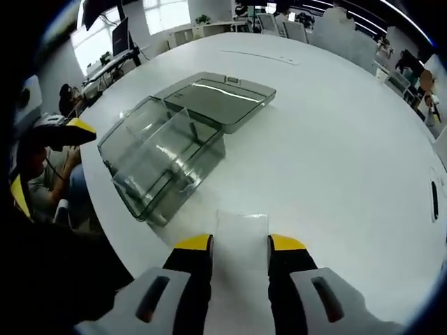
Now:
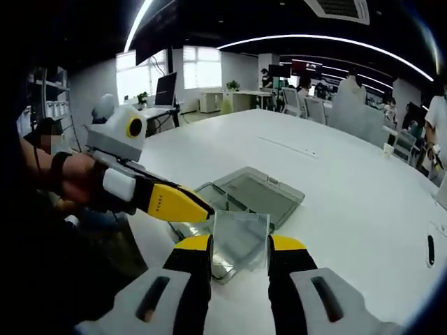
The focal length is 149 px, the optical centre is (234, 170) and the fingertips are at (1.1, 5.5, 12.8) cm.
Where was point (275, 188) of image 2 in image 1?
[236, 88]
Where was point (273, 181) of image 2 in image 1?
[232, 80]
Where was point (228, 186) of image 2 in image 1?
[174, 96]
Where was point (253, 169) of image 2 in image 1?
[208, 74]
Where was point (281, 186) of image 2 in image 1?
[243, 84]
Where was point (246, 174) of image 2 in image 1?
[201, 81]
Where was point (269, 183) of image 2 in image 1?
[228, 84]
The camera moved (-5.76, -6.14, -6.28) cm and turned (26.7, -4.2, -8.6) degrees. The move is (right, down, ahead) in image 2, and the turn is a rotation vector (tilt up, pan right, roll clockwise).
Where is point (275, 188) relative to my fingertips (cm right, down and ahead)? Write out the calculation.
In image 1: (236, 88)
Lens distortion: large, but it mostly cancels out here
Corrected for the turn = (236, 88) rotated by (-26.7, 4.2, 8.6) degrees = (252, 166)
Parallax in x = 252 - 275 = -23 px
Pixels from centre = 252 - 234 = 18 px
Depth = (focal length * move right - pixels from centre * move ahead) / parallax = (149 * (-5.76) - 18 * (-6.28)) / (-23) = (-858.24 - (-113.04)) / (-23) = -745.2 / (-23) = 32.4 cm
Right of the camera ≈ 9.3 cm
Down from the camera ≈ 4.1 cm
Offset = (right, down, depth) - fingertips = (9.3, 4.1, 32.4) - (1.1, 5.5, 12.8) = (8.2, -1.4, 19.6) cm
Between the fingers? no
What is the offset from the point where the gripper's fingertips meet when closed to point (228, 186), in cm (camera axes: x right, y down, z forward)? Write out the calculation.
In image 1: (174, 96)
Lens distortion: too large to triangulate
Depth by eye ≈ 31.5 cm
Right of the camera = (x - centre x) * depth / focal length = (228 - 234) * 31.5 / 149 = -1.3 cm
Down from the camera = (y - centre y) * depth / focal length = (186 - 170) * 31.5 / 149 = 3.4 cm
Offset = (right, down, depth) - fingertips = (-1.3, 3.4, 31.5) - (1.1, 5.5, 12.8) = (-2.4, -2.1, 18.7) cm
Between the fingers? no
